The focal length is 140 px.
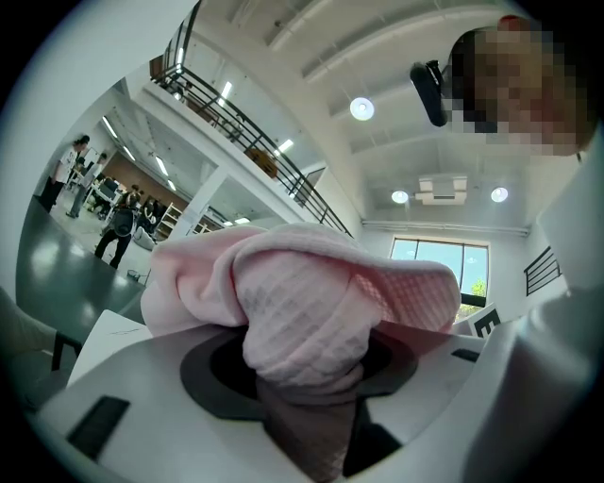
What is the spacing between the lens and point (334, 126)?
388.4 cm

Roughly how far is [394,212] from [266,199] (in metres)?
5.303

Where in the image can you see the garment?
(303, 310)

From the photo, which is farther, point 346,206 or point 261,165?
point 346,206

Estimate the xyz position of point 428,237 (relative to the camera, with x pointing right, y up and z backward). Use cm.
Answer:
(466.0, 20.6, -416.9)

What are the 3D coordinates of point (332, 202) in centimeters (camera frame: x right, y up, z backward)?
(105.6, 135.7, -459.4)

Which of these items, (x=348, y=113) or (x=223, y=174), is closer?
(x=223, y=174)

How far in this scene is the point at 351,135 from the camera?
3.972 m

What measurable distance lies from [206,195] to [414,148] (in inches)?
216.89

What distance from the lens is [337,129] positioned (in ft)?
13.017

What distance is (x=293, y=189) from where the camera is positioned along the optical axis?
10.797ft

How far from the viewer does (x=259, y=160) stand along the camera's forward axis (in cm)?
306.5

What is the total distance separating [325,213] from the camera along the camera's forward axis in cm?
420.7

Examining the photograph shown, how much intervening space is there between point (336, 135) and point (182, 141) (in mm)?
4341

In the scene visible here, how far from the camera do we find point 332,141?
13.045 ft

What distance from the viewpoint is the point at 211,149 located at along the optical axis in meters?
1.973

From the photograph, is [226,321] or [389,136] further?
[389,136]

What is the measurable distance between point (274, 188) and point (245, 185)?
0.568 m
